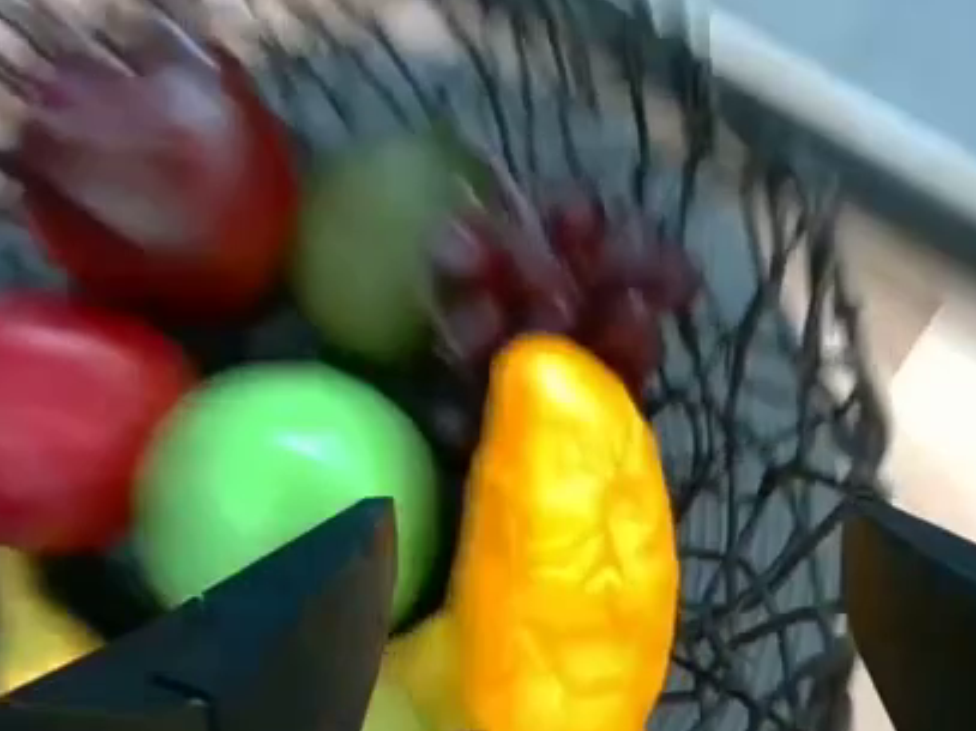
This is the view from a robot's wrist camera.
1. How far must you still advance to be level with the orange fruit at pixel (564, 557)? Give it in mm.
60 millimetres
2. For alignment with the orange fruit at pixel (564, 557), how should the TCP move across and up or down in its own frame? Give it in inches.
Left: 0.4 inches, then down: 1.5 inches
